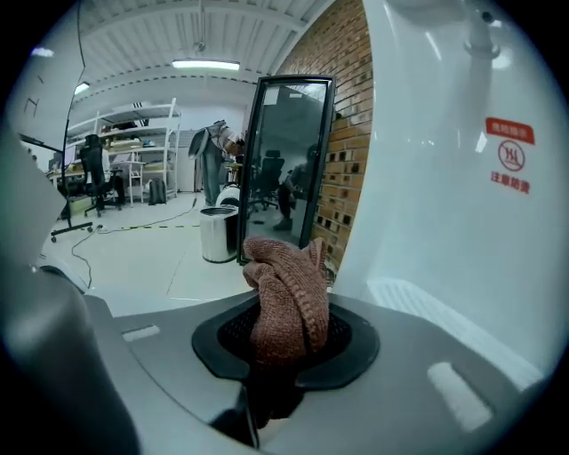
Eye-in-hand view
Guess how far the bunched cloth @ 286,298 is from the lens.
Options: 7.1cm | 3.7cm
7.1cm
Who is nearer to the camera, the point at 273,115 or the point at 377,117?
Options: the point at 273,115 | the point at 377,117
the point at 377,117
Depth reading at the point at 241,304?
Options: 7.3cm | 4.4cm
7.3cm
